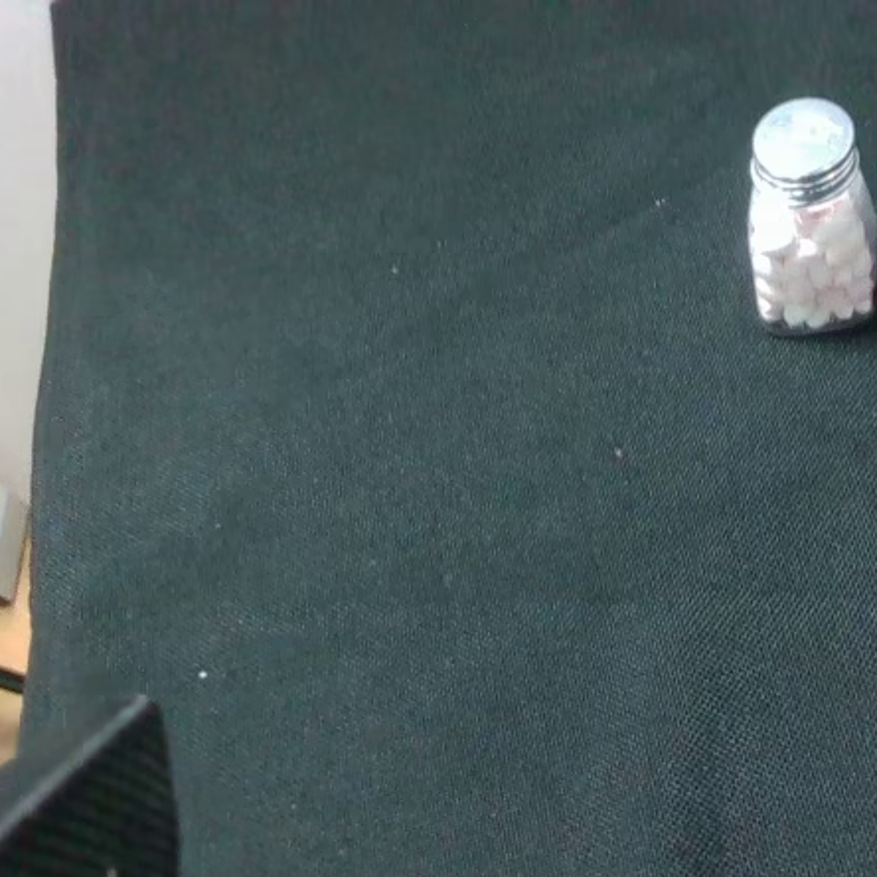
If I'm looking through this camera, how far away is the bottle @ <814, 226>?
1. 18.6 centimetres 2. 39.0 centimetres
2
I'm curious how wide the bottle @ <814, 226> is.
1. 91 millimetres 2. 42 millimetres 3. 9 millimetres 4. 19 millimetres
2
